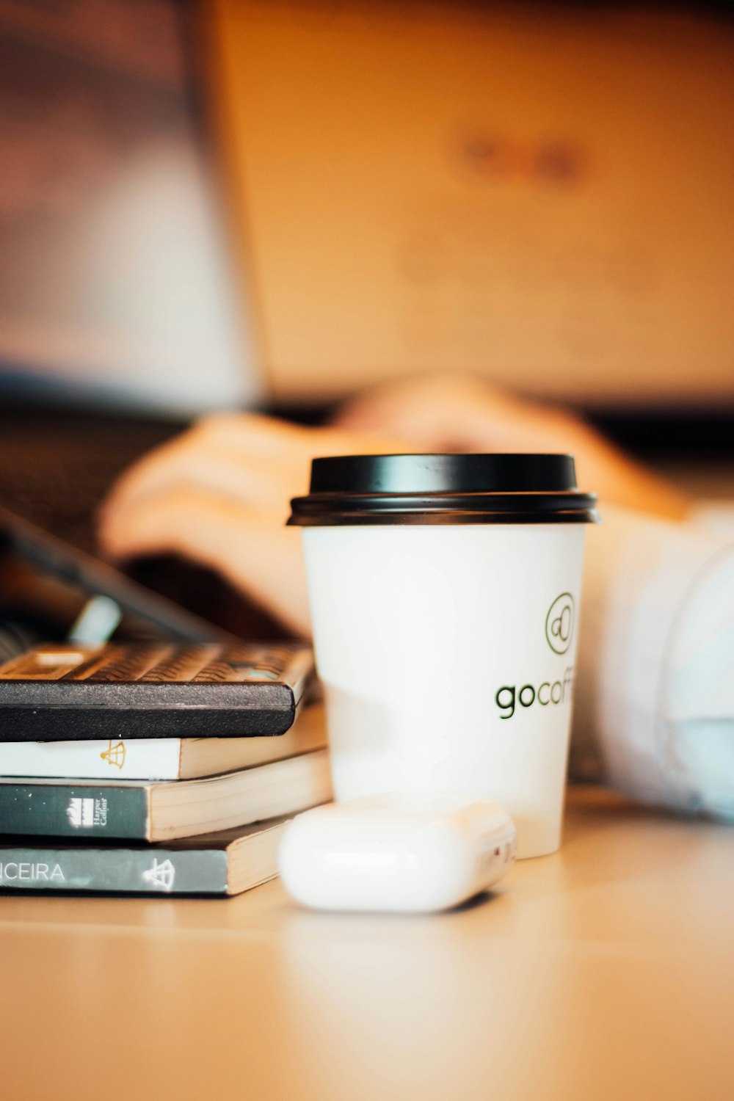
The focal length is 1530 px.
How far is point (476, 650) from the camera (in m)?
0.411
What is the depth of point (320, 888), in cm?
37.7
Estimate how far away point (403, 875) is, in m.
0.372
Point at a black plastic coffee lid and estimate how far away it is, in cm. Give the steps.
Location: (442, 490)
Edge pixels: (291, 503), (594, 495)
Size in the image = √((594 − 291)² + (503 − 495)²) = 303 px
Actual size ≈ 8.1 cm
Depth = focal length × actual size / size in the image = 1530 × 8.1 / 303 = 40.9 cm
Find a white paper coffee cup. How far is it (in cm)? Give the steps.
Location: (448, 625)
Edge pixels: (421, 456), (520, 856)
Size in the image = √((520 − 421)² + (856 − 456)²) = 412 px
Actual size ≈ 11.2 cm
Depth = focal length × actual size / size in the image = 1530 × 11.2 / 412 = 41.6 cm
